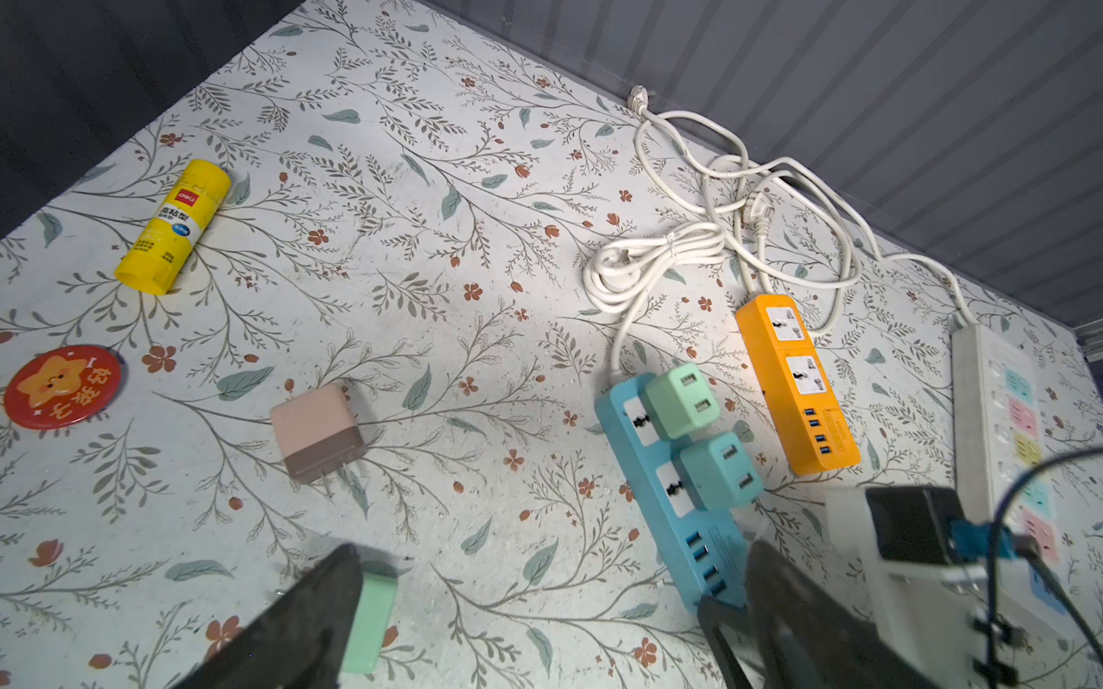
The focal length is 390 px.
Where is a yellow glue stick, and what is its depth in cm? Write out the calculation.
Location: (155, 259)
Opposite edges: (137, 289), (212, 163)
Span in the image = sqrt((212 - 137)^2 + (289 - 163)^2) = 147 px
Real span ≈ 9.9 cm
Distance from the camera = focal length * real span / span in the image = 390 * 9.9 / 147 = 26.3 cm
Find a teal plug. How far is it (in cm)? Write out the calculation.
Location: (679, 403)
Opposite edges: (649, 416), (709, 388)
Span in the image = sqrt((709 - 649)^2 + (416 - 388)^2) = 66 px
Real span ≈ 4.6 cm
Distance from the camera = focal length * real span / span in the image = 390 * 4.6 / 66 = 27.2 cm
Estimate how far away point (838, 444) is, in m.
0.34
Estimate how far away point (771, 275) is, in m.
0.42
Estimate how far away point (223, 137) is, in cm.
32.4
